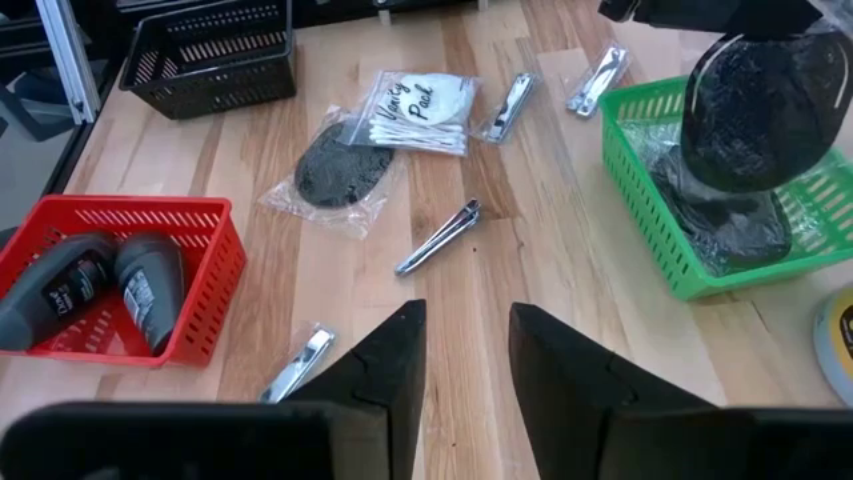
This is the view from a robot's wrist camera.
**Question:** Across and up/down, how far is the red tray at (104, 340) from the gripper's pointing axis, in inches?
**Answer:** Left: 9.4 in, down: 4.6 in.

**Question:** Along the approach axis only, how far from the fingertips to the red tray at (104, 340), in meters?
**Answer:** Approx. 0.164 m.

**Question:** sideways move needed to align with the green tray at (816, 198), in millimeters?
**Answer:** Right: 229 mm.

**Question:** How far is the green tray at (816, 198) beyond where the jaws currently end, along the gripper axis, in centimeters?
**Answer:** Approx. 16.2 cm.

